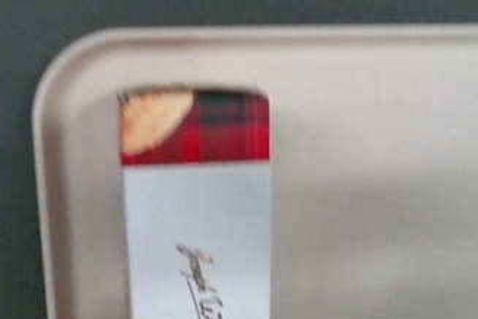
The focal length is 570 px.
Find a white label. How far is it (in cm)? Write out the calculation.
Location: (198, 218)
Endpoints: (132, 302), (269, 297)
Size in pixels = √((269 − 132)² + (302 − 297)²) = 137 px
True size ≈ 3.9 cm
Distance from the camera = focal length × true size ÷ size in pixels = 570 × 3.9 ÷ 137 = 16.2 cm
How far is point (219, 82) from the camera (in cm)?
21.3
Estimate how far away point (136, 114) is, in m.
0.148
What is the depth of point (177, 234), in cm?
15.4
